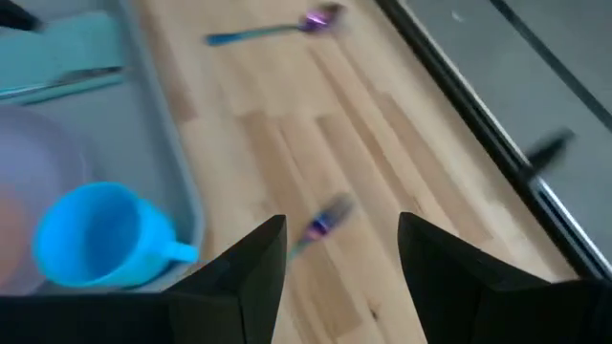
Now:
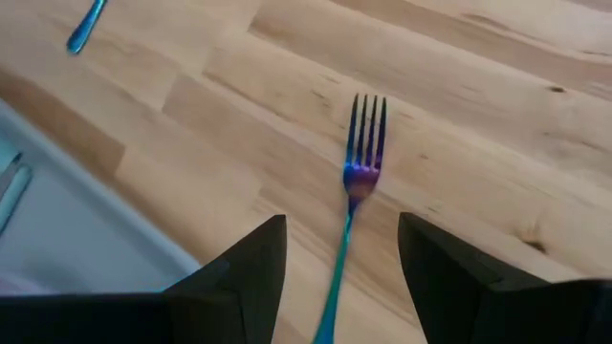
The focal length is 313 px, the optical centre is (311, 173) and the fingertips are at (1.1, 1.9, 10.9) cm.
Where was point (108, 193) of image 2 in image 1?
[174, 132]
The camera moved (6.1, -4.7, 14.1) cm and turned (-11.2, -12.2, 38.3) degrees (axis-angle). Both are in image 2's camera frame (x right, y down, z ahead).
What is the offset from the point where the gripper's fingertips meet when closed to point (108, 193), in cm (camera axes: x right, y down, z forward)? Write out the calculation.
Match in image 1: (174, 132)
Lens distortion: small
Without the rotation = (174, 132) rotated by (11.2, 12.2, -38.3) degrees = (227, 147)
Shift in x = 227 - 108 = 119 px
Pixels from centre = 227 - 311 = -84 px
Depth = (focal length * move right - pixels from centre * move ahead) / shift = (313 * 6.1 - (-84) * 14.1) / 119 = (1909.3 - (-1184.4)) / 119 = 3093.7 / 119 = 26.0 cm
Right of the camera: about -17.1 cm
Down from the camera: about 1.7 cm
From the fingertips = (right, down, depth) - fingertips = (-17.1, 1.7, 26.0) - (1.1, 1.9, 10.9) = (-18.2, -0.2, 15.1) cm
Between the fingers? no
